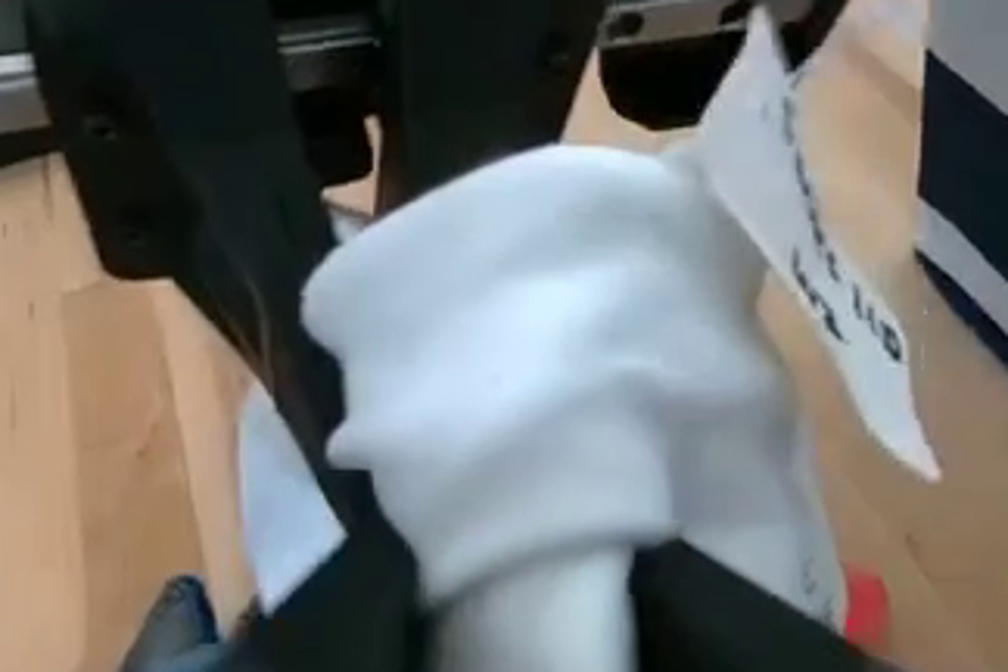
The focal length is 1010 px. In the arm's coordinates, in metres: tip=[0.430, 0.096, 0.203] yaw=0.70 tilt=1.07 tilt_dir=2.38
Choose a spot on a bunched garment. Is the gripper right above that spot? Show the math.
Bunched garment: at (518, 555)
Where the gripper would land: (528, 563)
Error right in the picture ≈ 0.001 m
Error up in the picture ≈ -0.010 m
Picture right, in the arm's axes = (cos(yaw), sin(yaw)) = (cos(0.70), sin(0.70)) = (0.765, 0.644)
Picture up, in the arm's axes = (-sin(yaw), cos(yaw)) = (-0.644, 0.765)
Move = error right · picture right + error up · picture up = 0.001 · (0.765, 0.644) + (-0.010) · (-0.644, 0.765) = (0.007, -0.007) m
Goal = tip + move = (0.430, 0.096) + (0.007, -0.007) = (0.437, 0.089) m
Length of the move = √(0.007² + (-0.007)²) = 0.010 m
Lined up (within 0.02 m)? 0.010 < 0.02, so yes
